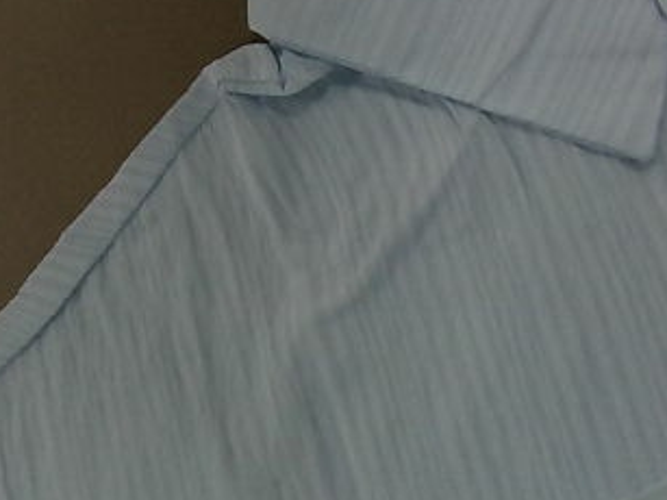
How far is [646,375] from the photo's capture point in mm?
252

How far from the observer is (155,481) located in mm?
293

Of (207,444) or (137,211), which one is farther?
(137,211)

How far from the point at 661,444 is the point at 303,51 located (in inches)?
5.74

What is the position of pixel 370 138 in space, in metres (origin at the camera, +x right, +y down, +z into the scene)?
(0.010, -0.032, 0.287)

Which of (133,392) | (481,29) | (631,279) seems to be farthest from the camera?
(133,392)

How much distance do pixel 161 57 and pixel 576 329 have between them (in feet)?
0.50

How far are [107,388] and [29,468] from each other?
3.7cm

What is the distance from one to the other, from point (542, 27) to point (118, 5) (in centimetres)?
13.5

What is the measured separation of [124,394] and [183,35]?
0.367 ft

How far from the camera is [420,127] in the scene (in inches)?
11.11

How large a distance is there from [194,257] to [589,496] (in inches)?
5.14

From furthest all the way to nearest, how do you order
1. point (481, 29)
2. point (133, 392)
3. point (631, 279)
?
1. point (133, 392)
2. point (481, 29)
3. point (631, 279)

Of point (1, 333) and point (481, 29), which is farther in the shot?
point (1, 333)

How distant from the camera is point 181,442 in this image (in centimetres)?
29.2

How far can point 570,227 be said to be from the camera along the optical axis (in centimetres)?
26.4

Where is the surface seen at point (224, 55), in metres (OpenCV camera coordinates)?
(-0.033, -0.059, 0.305)

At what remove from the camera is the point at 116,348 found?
11.97 inches

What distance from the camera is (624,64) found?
26.5 cm

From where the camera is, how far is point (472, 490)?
10.30 inches

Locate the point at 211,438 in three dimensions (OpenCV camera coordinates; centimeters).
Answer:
(-3.5, 5.5, 28.9)

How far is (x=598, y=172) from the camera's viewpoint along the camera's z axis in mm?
264

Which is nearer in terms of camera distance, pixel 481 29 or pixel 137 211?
pixel 481 29
